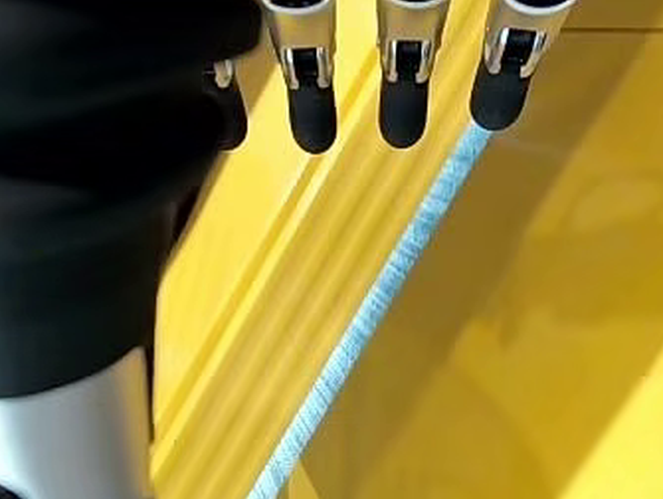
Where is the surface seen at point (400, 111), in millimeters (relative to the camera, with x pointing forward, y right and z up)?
(148, 17, 33)

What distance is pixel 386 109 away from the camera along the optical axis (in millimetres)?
149

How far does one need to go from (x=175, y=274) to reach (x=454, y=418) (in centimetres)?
31.7

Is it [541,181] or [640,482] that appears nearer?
[640,482]

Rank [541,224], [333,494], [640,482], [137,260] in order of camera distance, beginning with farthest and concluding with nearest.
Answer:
[333,494], [541,224], [640,482], [137,260]

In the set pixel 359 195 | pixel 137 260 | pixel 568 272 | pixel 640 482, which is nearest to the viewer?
pixel 137 260

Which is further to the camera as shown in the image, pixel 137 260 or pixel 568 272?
pixel 568 272

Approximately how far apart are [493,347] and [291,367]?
1.033ft

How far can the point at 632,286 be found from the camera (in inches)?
14.98

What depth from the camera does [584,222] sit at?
0.433 m

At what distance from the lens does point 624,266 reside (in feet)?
1.282

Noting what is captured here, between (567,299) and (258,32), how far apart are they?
1.306 ft

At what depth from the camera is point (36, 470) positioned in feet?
0.227

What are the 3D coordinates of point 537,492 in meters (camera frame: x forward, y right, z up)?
(0.381, 0.127, -0.150)

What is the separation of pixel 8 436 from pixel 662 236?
389mm

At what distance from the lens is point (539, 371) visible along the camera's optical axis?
1.367 ft

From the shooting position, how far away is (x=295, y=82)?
0.144 m

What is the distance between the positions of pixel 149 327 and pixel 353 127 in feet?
0.351

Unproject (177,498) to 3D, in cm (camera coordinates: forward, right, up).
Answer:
(18.7, -4.5, -7.3)

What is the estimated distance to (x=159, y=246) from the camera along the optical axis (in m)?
0.064

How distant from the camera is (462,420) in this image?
46.5cm

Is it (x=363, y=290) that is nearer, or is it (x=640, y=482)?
(x=363, y=290)
